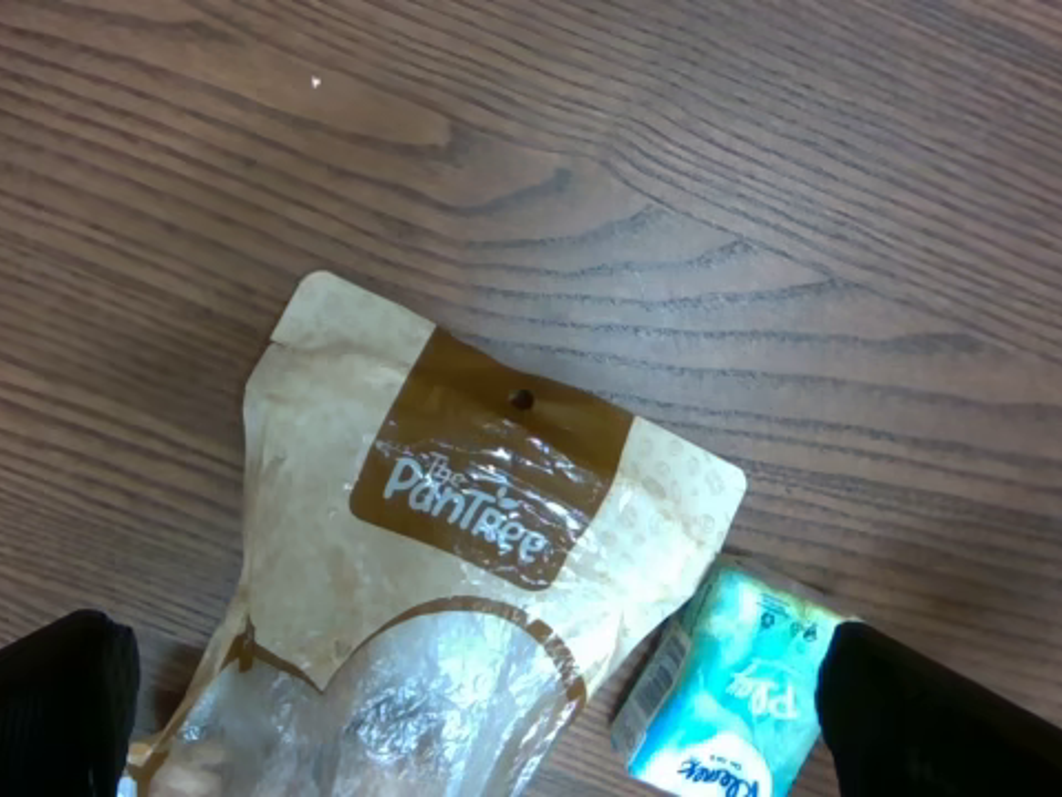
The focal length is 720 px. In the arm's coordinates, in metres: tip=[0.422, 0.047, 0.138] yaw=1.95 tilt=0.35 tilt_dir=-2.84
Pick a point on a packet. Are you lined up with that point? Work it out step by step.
Packet: at (485, 521)
Where the gripper would land: (456, 473)
Gap right in the image ≈ 0.009 m
Gap up in the image ≈ -0.014 m
Image right, in the arm's axes = (cos(yaw), sin(yaw)) = (cos(1.95), sin(1.95)) = (-0.370, 0.929)
Image up, in the arm's axes = (-sin(yaw), cos(yaw)) = (-0.929, -0.370)
Move = gap right * image right + gap up * image up = 0.009 * (-0.370, 0.929) + (-0.014) * (-0.929, -0.370) = (0.010, 0.014) m
Target = tip + move = (0.422, 0.047) + (0.010, 0.014) = (0.432, 0.061) m
Length of the move = sqrt(0.010^2 + 0.014^2) = 0.017 m
Lined up (within 0.02 m)? 0.017 < 0.02, so yes
